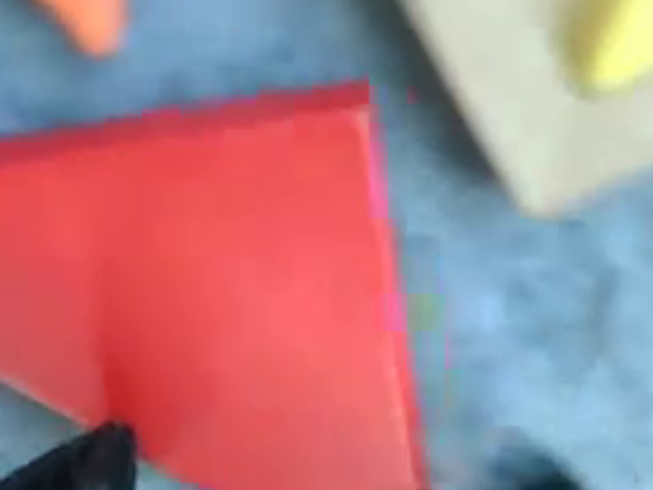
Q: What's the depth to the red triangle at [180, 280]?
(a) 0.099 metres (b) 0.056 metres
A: (a)
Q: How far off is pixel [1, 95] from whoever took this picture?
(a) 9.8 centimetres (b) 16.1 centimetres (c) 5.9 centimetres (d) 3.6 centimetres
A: (a)
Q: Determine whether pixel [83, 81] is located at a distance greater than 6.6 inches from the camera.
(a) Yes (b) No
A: (b)
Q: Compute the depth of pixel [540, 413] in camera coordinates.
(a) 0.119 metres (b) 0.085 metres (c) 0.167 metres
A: (a)
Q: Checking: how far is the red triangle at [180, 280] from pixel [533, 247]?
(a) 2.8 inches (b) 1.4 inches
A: (b)
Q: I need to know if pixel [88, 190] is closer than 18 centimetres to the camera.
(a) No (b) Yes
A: (b)
